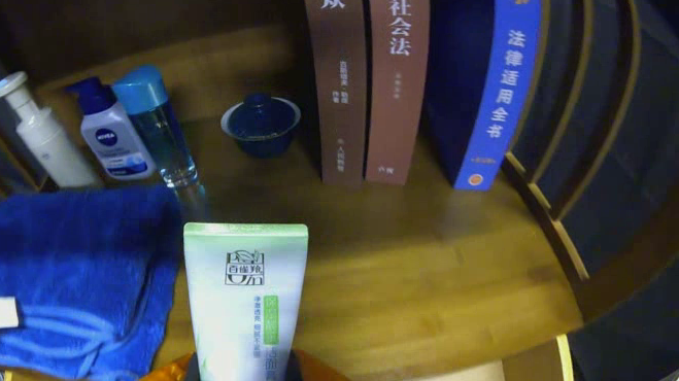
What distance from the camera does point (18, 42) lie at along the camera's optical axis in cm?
22.2

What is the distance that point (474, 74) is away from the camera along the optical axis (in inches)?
8.98

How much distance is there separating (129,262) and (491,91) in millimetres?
285

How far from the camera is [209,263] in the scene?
97 mm

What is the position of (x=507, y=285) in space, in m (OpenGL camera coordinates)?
(0.140, -0.079, -0.237)

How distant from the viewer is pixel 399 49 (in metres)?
0.207

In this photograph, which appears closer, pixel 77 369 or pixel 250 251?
pixel 250 251

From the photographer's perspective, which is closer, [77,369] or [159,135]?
[77,369]

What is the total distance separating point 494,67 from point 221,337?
9.56 inches

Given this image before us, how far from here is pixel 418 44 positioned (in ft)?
0.670

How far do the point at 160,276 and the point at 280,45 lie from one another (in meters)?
0.294

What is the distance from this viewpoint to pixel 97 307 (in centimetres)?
14.9

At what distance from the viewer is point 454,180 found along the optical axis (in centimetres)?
30.4

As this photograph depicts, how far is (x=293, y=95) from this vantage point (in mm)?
392

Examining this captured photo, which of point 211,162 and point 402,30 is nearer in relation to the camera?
point 402,30

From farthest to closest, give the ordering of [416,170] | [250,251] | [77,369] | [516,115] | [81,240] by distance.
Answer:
1. [416,170]
2. [516,115]
3. [81,240]
4. [77,369]
5. [250,251]

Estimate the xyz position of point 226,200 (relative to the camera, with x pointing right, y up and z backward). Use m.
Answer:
(-0.103, -0.009, -0.296)

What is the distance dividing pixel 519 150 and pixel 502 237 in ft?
0.350

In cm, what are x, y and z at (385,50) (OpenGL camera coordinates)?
(3.7, 10.6, -20.8)

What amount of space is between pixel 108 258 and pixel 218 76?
0.269m

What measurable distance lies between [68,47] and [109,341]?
364 mm

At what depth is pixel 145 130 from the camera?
0.791ft

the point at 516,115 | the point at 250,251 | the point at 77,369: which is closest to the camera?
the point at 250,251
